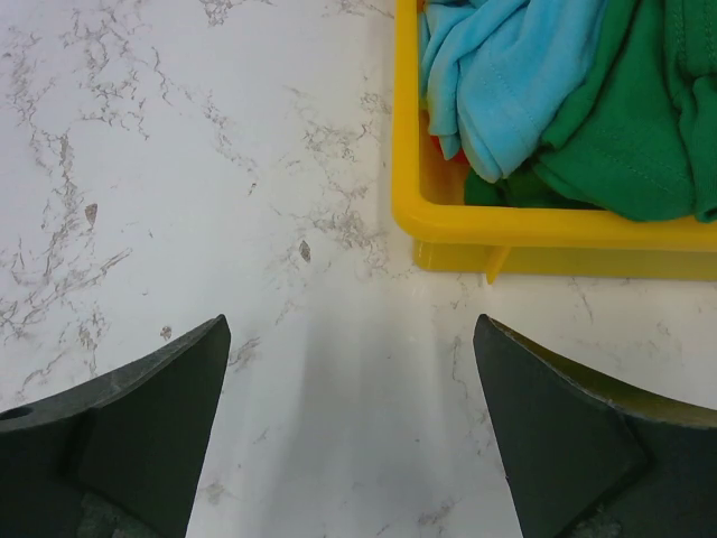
How far ahead of the fingertips, along the approach axis, is the yellow bin at x=538, y=233? Answer: 3.8 cm
What's the approach-axis offset to the light blue shirt at x=504, y=79 from the fingertips? Answer: 9.1 cm
The gripper tips — how far from the green shirt at x=639, y=123? Answer: 12.2 cm
Find the left/right offset of the yellow bin at x=538, y=233 relative to the tips of the gripper. Answer: right: 7.2 cm
